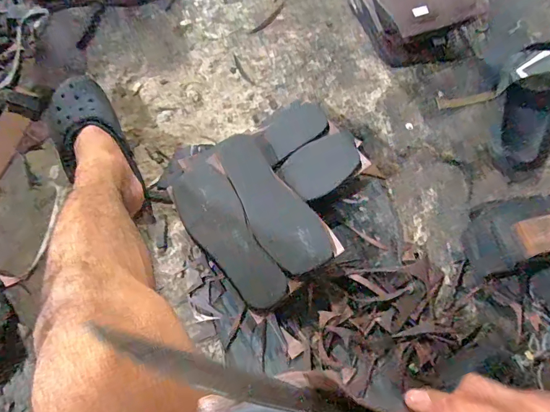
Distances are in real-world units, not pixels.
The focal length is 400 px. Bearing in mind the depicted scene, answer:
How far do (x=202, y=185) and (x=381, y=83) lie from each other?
0.371 m

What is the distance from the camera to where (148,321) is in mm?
251

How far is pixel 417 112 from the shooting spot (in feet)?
2.281

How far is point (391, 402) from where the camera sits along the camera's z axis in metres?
0.530

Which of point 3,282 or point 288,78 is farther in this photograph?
point 288,78

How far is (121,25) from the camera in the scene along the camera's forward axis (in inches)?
29.47

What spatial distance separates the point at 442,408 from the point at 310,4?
0.726m

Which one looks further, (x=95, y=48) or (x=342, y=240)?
(x=95, y=48)

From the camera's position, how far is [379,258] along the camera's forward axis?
23.97 inches

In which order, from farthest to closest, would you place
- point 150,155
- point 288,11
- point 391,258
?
point 288,11, point 150,155, point 391,258

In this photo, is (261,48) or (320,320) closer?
(320,320)

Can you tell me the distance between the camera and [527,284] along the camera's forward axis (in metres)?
0.589

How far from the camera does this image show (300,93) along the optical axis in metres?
0.714

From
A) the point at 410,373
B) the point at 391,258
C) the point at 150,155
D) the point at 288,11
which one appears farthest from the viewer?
the point at 288,11

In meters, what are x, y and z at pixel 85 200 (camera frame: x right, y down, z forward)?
(-0.194, -0.006, 0.409)

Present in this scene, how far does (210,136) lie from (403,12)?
410 mm

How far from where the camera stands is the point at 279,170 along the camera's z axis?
2.017 ft

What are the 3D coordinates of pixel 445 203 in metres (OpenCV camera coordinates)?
(0.276, -0.005, 0.646)

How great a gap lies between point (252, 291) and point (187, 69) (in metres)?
0.424

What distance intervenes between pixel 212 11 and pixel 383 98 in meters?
0.361

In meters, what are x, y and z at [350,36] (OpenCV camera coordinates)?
(0.140, -0.314, 0.742)

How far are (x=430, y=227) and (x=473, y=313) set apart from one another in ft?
0.458

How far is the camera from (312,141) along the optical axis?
0.637m
